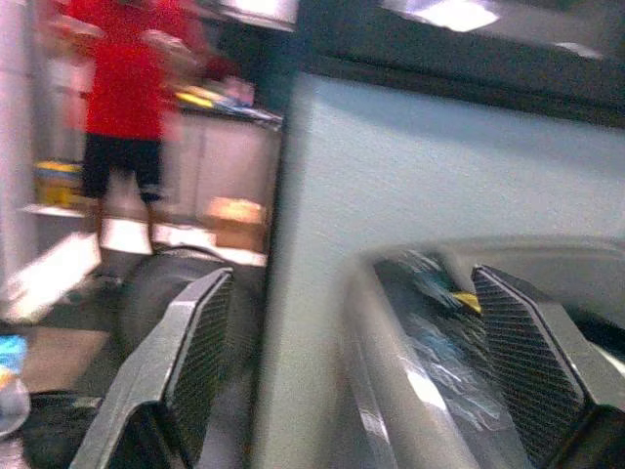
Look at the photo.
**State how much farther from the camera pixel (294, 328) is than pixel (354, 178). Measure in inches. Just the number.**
3.4

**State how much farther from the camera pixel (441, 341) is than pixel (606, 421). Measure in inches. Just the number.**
9.7

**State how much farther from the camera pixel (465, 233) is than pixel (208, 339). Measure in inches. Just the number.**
20.8

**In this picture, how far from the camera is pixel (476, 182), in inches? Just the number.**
23.2

